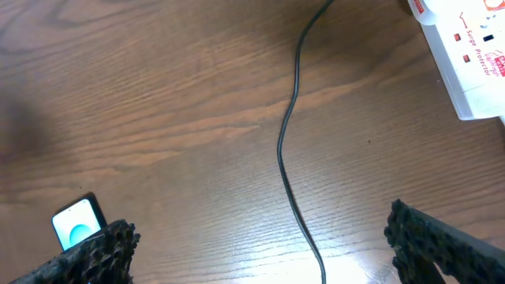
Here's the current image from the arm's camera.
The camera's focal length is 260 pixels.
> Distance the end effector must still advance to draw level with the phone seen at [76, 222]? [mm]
197
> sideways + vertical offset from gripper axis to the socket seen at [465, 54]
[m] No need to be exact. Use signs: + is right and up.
(+0.20, +0.05)
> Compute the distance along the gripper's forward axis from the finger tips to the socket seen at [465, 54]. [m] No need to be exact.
0.18
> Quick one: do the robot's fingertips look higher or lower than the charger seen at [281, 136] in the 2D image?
lower
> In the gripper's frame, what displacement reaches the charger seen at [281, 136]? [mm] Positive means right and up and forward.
(+35, -48, +203)
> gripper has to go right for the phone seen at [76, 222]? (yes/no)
no
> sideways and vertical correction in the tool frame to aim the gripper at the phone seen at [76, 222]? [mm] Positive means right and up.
(-240, -177)
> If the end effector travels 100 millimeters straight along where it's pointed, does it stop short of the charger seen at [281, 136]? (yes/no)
yes
